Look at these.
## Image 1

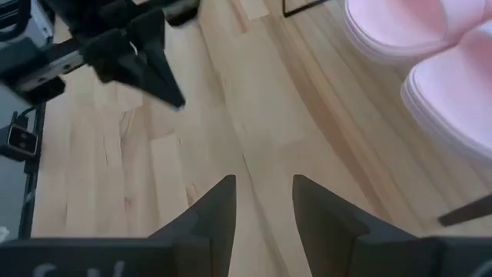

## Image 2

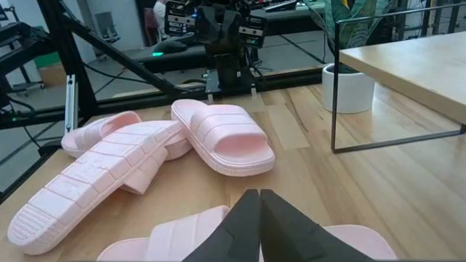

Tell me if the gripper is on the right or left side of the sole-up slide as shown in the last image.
Right
